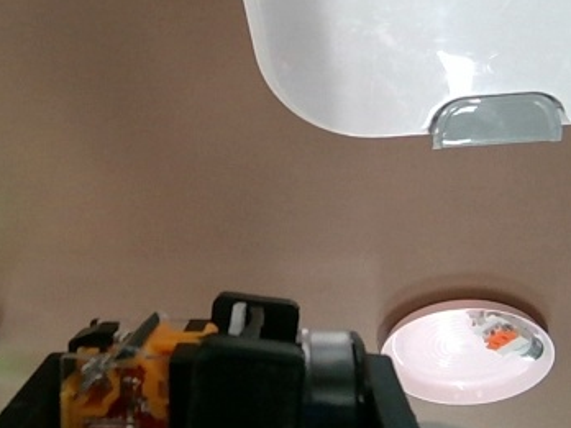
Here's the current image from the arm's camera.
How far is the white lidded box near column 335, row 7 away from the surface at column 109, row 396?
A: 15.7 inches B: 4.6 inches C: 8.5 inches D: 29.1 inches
C
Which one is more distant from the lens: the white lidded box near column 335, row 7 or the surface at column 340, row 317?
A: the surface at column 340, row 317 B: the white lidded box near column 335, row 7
A
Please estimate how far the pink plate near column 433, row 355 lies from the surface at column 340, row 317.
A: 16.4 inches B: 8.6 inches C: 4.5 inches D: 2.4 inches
C
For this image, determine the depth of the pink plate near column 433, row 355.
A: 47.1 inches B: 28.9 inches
B
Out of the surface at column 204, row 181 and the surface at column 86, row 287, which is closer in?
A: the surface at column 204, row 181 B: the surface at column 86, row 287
A
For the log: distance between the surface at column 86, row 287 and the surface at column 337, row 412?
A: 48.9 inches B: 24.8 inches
B
